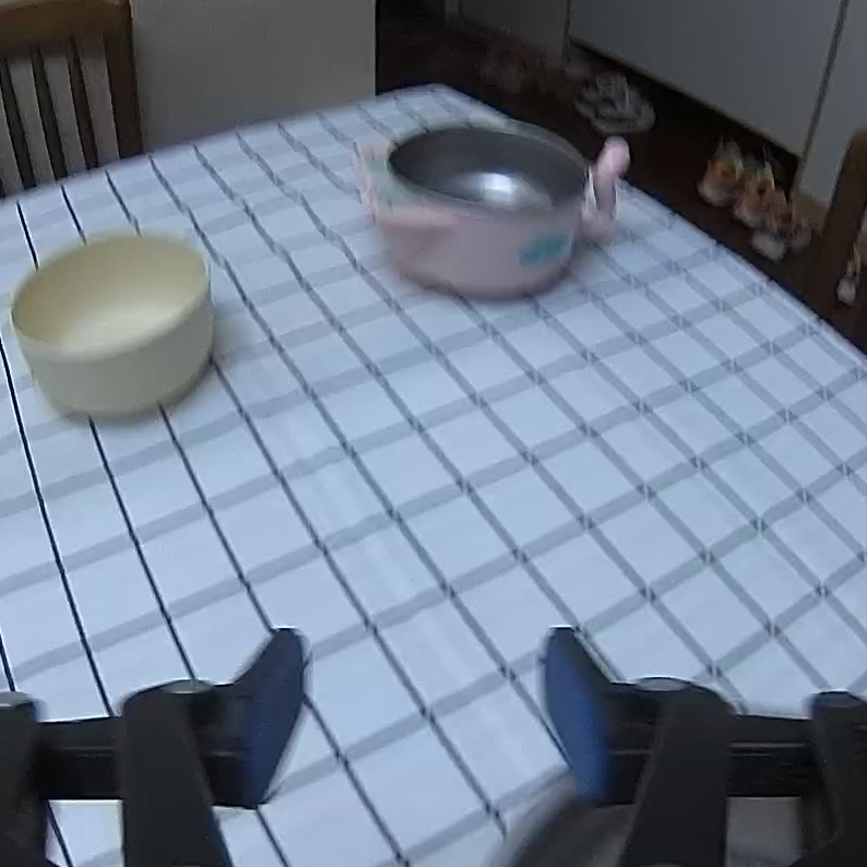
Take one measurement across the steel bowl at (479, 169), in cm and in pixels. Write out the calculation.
Real span ≈ 12.5 cm
Edge pixels: (389, 167), (589, 172)
Span in the image = √((589 - 389)² + (172 - 167)²) = 200 px
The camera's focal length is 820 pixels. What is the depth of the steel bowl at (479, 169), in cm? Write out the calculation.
Distance = focal length · real span / span in the image = 820 · 12.5 / 200 = 51.2 cm
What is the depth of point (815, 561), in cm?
36.7
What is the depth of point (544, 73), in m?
2.50
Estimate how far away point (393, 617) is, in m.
0.34
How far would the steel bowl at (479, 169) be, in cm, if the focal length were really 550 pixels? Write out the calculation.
Distance = focal length · real span / span in the image = 550 · 12.5 / 200 = 34.4 cm
